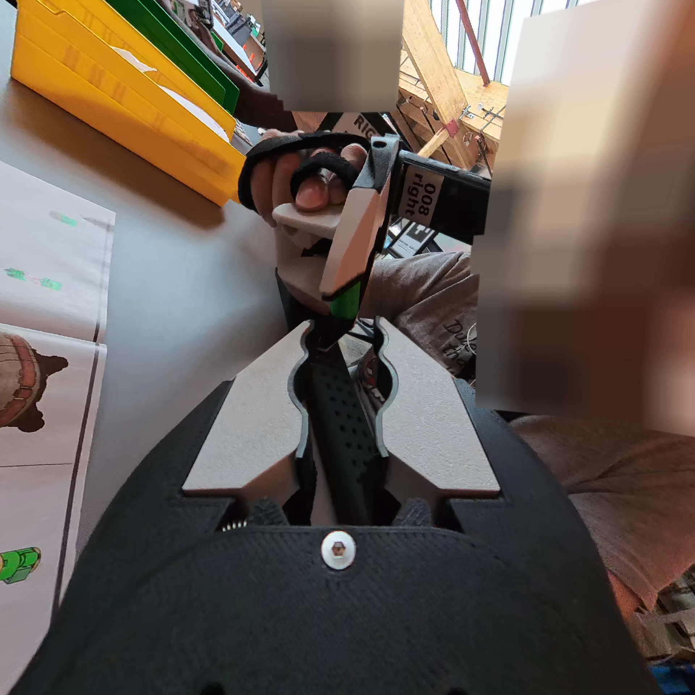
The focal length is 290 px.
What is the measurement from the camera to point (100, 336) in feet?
0.76

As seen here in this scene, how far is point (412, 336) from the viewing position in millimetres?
436

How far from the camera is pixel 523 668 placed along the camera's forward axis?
0.04 m

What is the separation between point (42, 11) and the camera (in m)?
0.31

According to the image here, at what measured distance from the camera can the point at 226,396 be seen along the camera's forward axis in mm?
88

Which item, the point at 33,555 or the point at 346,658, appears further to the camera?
the point at 33,555

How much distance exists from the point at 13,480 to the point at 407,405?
209mm

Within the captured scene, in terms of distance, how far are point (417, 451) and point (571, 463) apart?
0.35 m

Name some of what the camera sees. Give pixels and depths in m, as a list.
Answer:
- open instruction booklet (49, 300): 0.217 m
- green bin (180, 49): 0.565 m
- yellow bin (113, 94): 0.375 m

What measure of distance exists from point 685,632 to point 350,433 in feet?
17.73

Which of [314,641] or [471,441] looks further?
[471,441]

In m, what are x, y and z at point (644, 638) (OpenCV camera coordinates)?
(2.924, 2.863, 2.870)

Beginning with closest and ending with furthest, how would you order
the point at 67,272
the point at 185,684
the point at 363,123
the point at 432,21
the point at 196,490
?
the point at 185,684
the point at 196,490
the point at 67,272
the point at 363,123
the point at 432,21

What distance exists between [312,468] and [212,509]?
26.4cm

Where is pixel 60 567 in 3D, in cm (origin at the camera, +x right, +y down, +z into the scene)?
(-14.4, 11.0, 14.6)

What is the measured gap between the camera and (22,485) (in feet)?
0.50

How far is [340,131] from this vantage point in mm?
640

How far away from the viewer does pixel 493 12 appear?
193.36 inches
